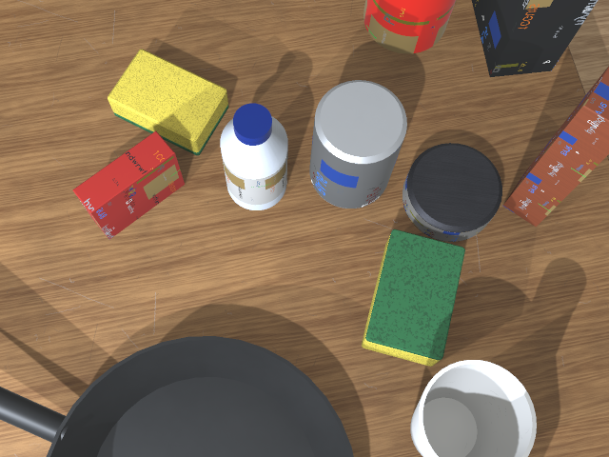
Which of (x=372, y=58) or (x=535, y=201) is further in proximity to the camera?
(x=372, y=58)

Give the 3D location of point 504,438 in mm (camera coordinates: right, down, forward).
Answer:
(151, 158, 570)

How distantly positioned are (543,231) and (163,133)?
1.180 feet

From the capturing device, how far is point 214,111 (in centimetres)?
68.6

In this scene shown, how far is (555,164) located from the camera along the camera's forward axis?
23.28 inches

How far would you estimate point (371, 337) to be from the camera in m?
0.615

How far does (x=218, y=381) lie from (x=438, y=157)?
10.76 inches

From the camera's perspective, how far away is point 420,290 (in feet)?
2.064

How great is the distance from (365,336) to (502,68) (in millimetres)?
300

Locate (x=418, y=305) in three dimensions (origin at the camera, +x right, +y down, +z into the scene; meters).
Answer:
(0.094, 0.063, 0.625)

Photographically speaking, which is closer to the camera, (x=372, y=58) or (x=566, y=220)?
(x=566, y=220)

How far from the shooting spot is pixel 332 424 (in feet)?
1.947

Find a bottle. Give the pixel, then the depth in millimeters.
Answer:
(255,157), 597 millimeters

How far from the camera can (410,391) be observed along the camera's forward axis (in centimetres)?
64.2

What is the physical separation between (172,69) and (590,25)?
1.154m

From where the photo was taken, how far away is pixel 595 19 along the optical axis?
1.567m

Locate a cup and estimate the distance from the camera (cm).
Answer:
[474,413], 62.9 cm

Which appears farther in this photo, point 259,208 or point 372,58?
point 372,58

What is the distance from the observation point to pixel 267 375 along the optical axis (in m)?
0.619
